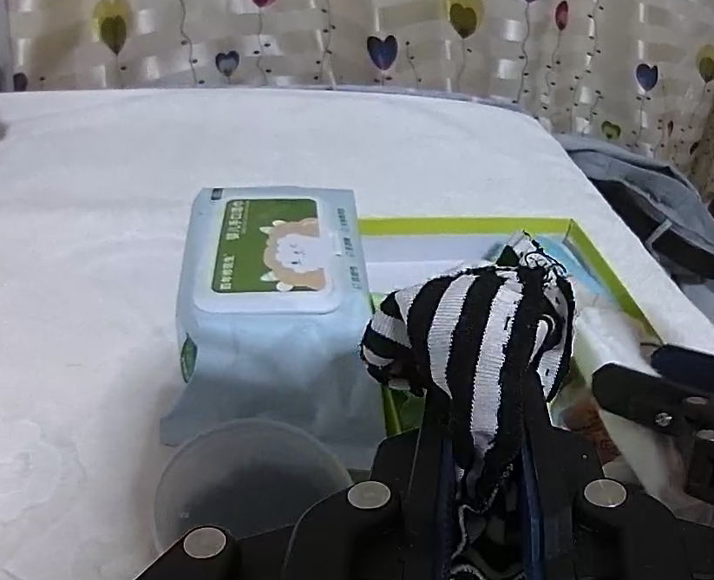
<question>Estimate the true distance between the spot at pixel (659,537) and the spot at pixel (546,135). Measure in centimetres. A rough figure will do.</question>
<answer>Close to 52 cm.</answer>
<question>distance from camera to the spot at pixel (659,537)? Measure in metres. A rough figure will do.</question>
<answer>It's about 0.06 m away.</answer>
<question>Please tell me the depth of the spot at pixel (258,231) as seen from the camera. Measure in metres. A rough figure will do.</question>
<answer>It's about 0.25 m away.</answer>
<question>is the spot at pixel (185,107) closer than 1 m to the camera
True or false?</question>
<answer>True</answer>
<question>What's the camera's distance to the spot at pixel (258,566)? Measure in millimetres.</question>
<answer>75 mm or so.</answer>
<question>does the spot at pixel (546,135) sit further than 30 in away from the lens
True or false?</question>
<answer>False</answer>
